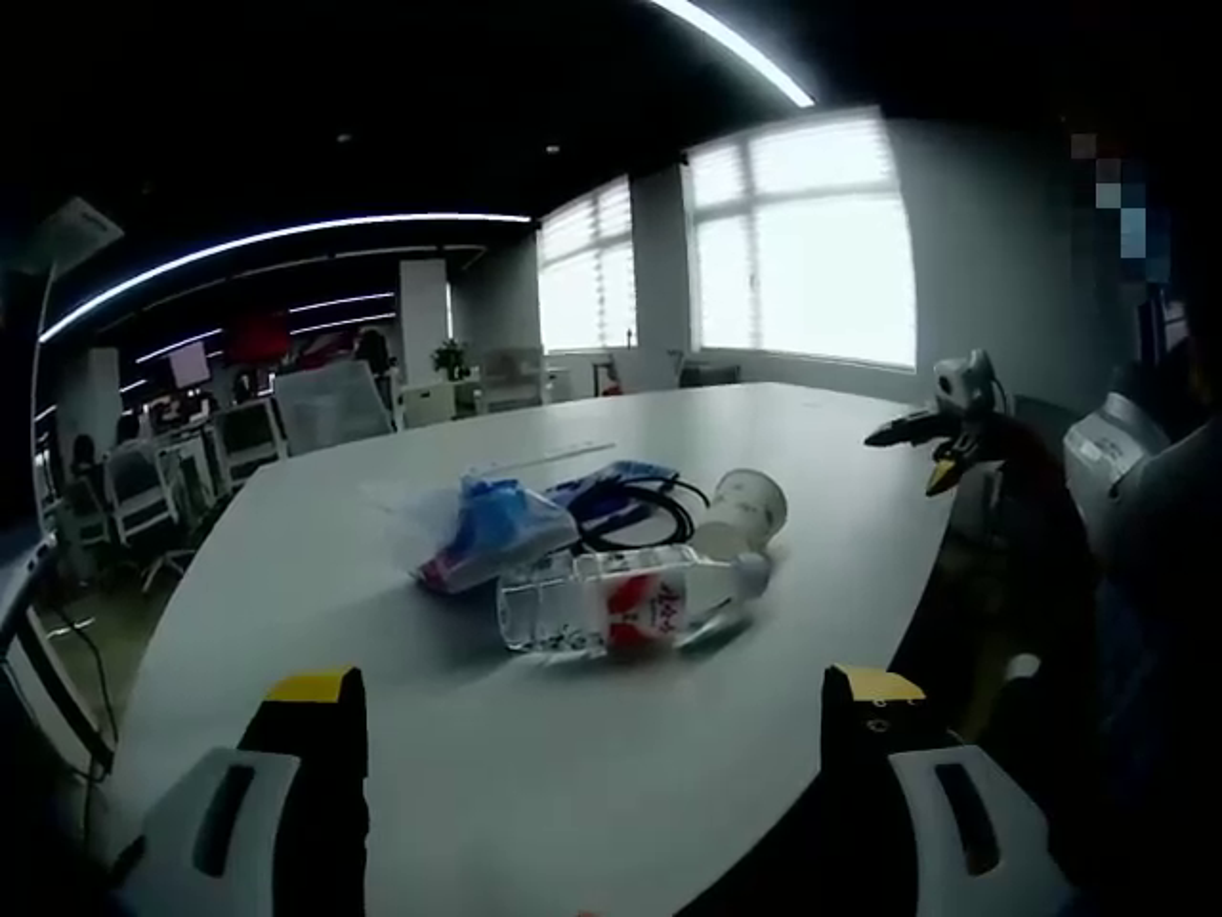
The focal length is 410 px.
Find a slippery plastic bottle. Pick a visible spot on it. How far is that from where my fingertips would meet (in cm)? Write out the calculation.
Where the fingertips would meet: pixel (596, 641), depth ≈ 12.4 cm
Slippery plastic bottle: pixel (625, 600), depth ≈ 22.6 cm
Ahead = object depth − fingertip depth = 22.6 − 12.4 = 10.2 cm
Right of the fingertips ≈ 1.4 cm
Down from the fingertips ≈ 1.6 cm
Straight-line distance = √(ahead² + right² + down²) = √(10.2² + 1.4² + 1.6²) = 10.4 cm
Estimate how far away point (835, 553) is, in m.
0.34
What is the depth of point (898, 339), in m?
1.78
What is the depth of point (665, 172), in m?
2.68
